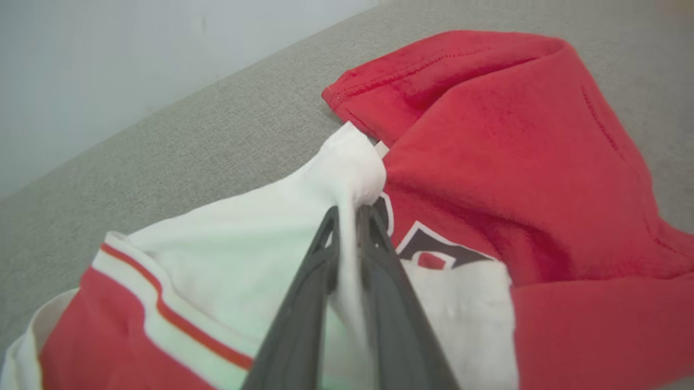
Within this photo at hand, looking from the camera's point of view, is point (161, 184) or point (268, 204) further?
point (161, 184)

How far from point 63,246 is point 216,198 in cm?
9.0

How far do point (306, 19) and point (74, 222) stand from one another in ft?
1.370

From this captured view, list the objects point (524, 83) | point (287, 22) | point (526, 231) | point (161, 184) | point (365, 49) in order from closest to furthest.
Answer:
point (526, 231), point (524, 83), point (161, 184), point (365, 49), point (287, 22)

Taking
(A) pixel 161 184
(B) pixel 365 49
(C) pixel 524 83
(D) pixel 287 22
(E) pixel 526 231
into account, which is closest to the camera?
(E) pixel 526 231

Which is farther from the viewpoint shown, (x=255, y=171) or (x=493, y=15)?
(x=493, y=15)

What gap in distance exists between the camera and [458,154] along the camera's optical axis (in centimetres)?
11.9

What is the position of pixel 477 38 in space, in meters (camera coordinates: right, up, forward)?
(0.077, 0.101, 0.152)

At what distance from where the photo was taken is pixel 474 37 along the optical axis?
153 millimetres

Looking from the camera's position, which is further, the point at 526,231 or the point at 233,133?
the point at 233,133

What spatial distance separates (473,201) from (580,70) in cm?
10.9

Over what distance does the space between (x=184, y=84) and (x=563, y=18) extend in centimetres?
47.5

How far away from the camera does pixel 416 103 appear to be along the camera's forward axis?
162 millimetres

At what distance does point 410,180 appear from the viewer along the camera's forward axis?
0.118 m

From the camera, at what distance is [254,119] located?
0.624 ft

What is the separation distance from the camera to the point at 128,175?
6.58 inches

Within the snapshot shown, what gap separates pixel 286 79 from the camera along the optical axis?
222 mm

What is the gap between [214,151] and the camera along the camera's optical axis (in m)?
0.173

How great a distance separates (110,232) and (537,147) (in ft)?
0.732

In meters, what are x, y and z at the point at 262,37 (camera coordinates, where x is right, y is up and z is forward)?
(-0.130, 0.258, 0.384)

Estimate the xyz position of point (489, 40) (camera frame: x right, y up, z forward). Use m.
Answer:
(0.083, 0.098, 0.148)

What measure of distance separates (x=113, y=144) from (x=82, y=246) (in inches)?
3.64

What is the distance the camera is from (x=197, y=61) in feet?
1.143
